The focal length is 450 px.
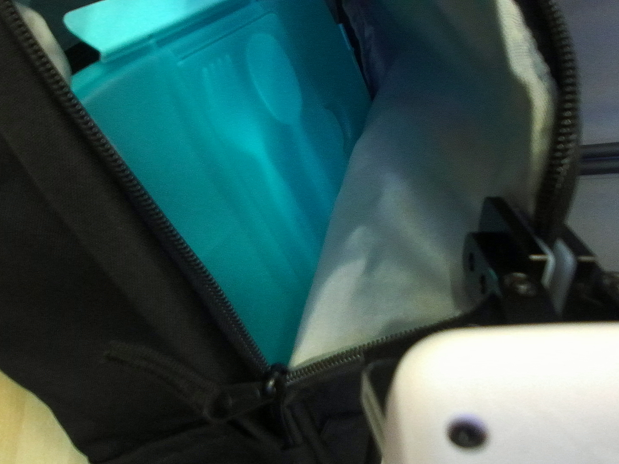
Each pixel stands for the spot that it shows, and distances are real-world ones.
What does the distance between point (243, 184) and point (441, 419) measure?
19.4 cm

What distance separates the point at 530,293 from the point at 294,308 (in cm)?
17.6

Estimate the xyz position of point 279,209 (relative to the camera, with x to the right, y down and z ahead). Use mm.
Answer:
(-17, -13, 263)

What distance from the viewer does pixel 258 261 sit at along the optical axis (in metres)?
0.251

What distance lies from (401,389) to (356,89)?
28.5 cm

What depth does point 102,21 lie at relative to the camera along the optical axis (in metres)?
0.200

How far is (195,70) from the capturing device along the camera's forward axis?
0.224 m

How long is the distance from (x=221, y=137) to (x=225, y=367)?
0.114 m

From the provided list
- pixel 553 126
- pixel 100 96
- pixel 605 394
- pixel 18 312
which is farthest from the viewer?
pixel 18 312

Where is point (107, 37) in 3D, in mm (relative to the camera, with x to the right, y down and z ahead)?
(-86, -84, 199)

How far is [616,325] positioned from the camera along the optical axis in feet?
0.254

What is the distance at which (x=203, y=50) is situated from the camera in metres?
0.228

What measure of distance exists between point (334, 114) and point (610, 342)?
253 mm

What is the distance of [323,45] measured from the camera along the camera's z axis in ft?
0.982

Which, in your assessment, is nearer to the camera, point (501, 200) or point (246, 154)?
point (501, 200)

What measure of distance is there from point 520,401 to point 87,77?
0.201 m

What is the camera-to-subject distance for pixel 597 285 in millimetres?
111

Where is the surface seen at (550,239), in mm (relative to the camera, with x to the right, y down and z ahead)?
(68, 2, 124)

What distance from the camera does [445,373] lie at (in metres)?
0.071

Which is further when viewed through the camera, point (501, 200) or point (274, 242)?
point (274, 242)

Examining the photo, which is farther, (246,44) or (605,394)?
(246,44)

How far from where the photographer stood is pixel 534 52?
4.89 inches

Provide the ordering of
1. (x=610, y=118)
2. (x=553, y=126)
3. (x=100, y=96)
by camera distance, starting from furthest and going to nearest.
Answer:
(x=610, y=118), (x=100, y=96), (x=553, y=126)
